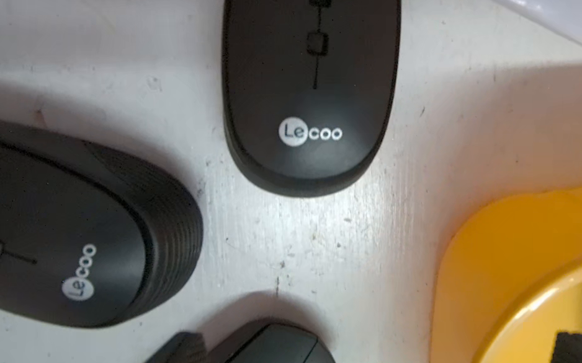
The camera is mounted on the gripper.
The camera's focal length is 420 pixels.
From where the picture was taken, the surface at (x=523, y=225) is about 0.16 metres away.
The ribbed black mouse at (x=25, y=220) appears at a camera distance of 0.15 metres.
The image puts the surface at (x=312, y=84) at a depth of 0.13 metres.
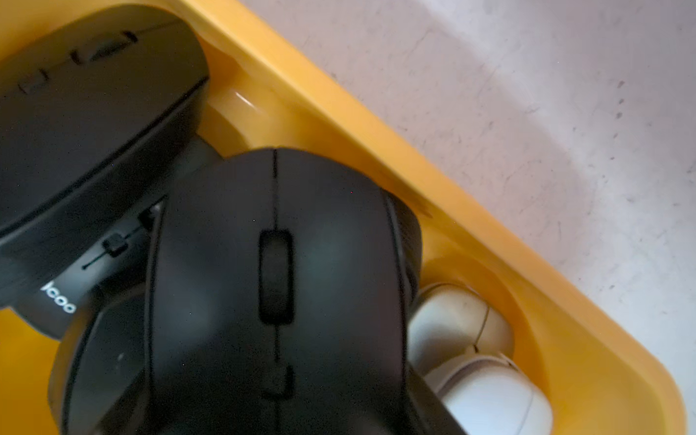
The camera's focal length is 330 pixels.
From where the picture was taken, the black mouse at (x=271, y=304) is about 0.07 metres away.
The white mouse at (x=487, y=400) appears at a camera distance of 0.13 metres.
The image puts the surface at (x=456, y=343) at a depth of 0.15 metres.
